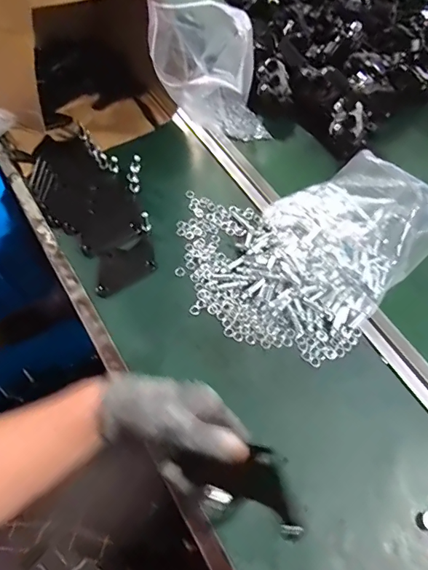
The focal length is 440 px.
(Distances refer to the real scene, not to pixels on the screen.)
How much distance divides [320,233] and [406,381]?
0.685 feet

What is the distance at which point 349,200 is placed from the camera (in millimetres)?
598

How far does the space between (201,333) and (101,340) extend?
0.120 metres

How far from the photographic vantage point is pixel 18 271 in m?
0.709

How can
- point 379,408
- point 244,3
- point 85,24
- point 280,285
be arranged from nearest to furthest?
point 379,408 → point 280,285 → point 85,24 → point 244,3

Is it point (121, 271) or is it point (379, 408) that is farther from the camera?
point (121, 271)

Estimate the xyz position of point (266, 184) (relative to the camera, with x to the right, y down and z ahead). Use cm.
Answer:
(8.1, -15.8, 68.2)

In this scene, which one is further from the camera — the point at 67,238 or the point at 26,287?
the point at 26,287

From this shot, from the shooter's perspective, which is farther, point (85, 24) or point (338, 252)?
point (85, 24)

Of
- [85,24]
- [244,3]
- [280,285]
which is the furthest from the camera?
[244,3]

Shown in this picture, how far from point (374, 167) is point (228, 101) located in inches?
10.57

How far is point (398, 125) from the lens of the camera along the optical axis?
2.458 ft

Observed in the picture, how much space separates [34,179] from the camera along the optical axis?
626 mm

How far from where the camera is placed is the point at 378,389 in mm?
510

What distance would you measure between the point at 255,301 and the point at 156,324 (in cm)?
12.8

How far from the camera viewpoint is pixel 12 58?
0.563 metres

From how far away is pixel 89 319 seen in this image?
537 mm

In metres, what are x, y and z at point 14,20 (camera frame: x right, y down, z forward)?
(-0.248, -0.330, 0.530)

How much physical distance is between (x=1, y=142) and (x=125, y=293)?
319 millimetres

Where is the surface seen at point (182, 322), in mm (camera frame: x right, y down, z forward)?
(-39, 46, 544)

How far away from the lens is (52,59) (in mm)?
706

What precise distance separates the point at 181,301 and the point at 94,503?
266mm

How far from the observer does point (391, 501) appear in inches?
18.09
